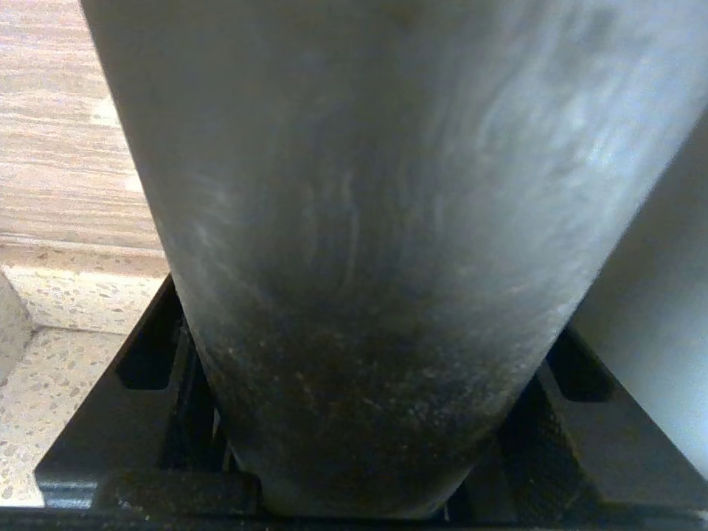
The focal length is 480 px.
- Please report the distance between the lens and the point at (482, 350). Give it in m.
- 0.065 m.
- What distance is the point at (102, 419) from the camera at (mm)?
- 76 mm.
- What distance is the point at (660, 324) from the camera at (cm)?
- 12.1 cm.
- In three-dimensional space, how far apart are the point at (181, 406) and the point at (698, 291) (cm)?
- 11.2 cm.
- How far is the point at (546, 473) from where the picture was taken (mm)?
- 87 mm.
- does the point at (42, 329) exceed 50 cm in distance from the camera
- No.
